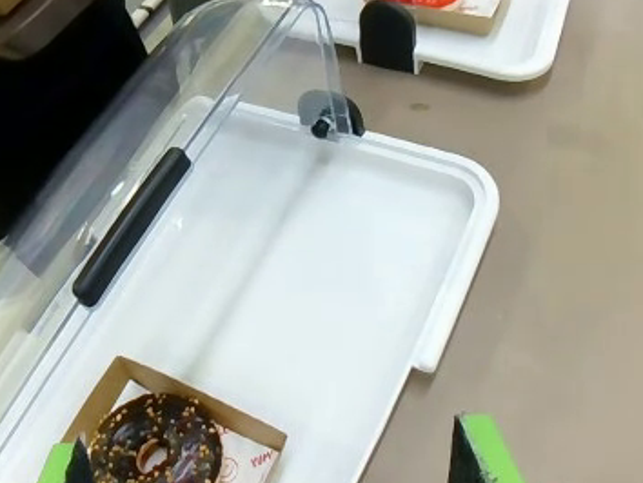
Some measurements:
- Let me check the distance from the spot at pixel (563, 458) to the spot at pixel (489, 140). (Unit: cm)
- about 27.9 centimetres
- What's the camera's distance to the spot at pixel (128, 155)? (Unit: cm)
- about 35.8 centimetres
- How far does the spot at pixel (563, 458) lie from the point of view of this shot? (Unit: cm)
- about 41.0 centimetres
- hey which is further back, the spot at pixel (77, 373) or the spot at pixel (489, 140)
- the spot at pixel (489, 140)
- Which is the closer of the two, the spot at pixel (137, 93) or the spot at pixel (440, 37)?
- the spot at pixel (137, 93)
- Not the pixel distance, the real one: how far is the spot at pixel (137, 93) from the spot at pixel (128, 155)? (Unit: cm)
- about 6.5 centimetres
